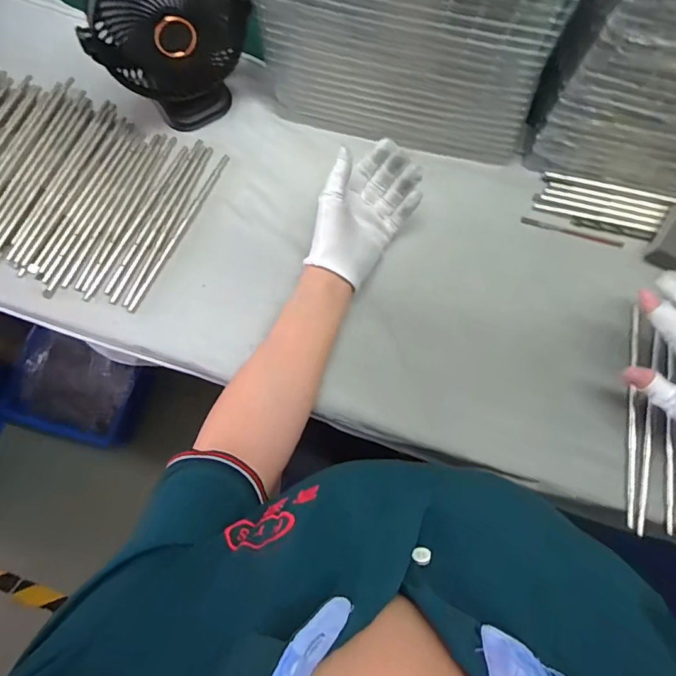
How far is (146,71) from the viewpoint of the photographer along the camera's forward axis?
0.50 m

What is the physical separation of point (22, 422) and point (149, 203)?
91.5 cm

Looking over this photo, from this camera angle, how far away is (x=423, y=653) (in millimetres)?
207

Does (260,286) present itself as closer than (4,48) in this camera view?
Yes

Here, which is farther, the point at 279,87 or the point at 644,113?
the point at 279,87

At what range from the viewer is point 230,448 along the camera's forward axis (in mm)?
402

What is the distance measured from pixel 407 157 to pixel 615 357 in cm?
28.4

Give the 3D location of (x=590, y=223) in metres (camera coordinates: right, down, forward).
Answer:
(0.279, -0.126, 0.510)

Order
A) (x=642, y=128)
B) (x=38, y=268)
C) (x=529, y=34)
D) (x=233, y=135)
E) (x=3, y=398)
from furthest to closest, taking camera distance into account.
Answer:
(x=3, y=398) → (x=233, y=135) → (x=38, y=268) → (x=642, y=128) → (x=529, y=34)

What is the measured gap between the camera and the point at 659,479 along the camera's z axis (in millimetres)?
416

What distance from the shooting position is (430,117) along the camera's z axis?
50.8 cm

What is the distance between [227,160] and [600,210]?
0.43 metres

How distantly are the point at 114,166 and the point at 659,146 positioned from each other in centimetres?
58.7

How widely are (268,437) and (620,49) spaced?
446mm

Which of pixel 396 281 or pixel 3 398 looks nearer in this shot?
pixel 396 281

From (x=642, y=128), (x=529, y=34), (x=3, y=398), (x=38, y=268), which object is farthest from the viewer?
(x=3, y=398)

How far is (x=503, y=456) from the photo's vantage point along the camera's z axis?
18.12 inches

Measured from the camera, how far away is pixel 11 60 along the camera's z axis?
1.919 feet

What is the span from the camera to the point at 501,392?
48.1 cm

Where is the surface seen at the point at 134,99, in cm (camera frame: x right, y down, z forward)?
(-25.8, -30.3, 58.8)

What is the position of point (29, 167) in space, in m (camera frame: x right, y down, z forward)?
(-0.363, -0.200, 0.544)

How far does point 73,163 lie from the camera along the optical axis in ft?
1.79

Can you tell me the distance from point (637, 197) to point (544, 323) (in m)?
0.18
